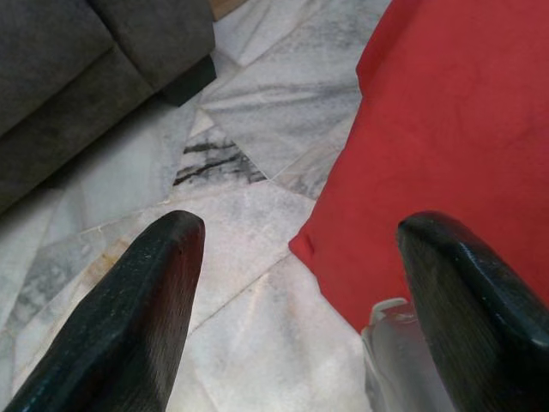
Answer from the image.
- depth reading for point (x=514, y=194): 0.254 meters
- camera range to point (x=328, y=133): 0.684 meters
- which nearer point (x=485, y=257) vs point (x=57, y=18): point (x=485, y=257)
- far object point (x=138, y=270) vs point (x=251, y=25): point (x=251, y=25)
- measured depth of point (x=78, y=212): 0.768 meters
- range point (x=78, y=212) to point (x=328, y=133): 0.569 meters
